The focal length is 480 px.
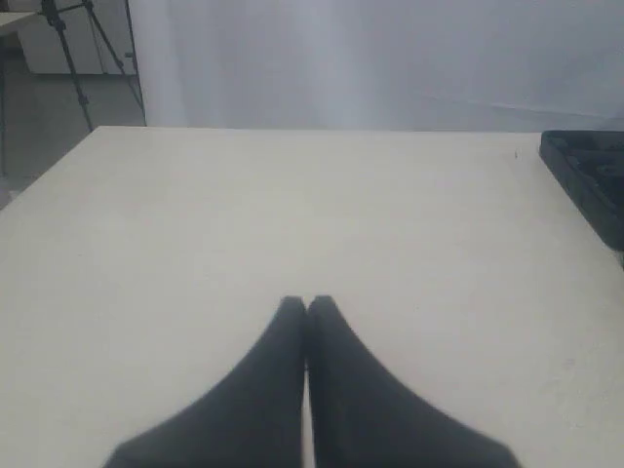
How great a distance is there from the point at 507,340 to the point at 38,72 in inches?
150.53

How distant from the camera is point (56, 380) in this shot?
330mm

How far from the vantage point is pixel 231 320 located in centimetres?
37.0

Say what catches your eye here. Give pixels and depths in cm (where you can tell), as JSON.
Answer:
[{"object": "tripod", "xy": [67, 49]}, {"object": "toolbox", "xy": [587, 179], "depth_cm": 48.0}]

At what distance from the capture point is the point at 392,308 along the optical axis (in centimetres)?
37.6

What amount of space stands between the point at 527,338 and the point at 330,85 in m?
0.586

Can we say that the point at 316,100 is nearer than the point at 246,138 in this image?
No

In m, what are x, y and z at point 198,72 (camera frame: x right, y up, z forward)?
(-0.194, 0.242, 0.835)

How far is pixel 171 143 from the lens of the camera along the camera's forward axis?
65.1cm

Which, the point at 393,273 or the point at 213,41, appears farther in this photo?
the point at 213,41

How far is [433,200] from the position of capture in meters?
0.512

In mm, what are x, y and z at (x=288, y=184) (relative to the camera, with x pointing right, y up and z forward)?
(-25, 32, 551)

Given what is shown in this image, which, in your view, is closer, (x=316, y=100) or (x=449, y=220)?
(x=449, y=220)

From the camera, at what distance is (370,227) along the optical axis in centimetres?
47.3

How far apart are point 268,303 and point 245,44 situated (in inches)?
21.81

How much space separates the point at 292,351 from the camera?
3.38 inches

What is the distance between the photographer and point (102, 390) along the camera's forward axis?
32.2 centimetres

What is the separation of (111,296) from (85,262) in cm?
5.9
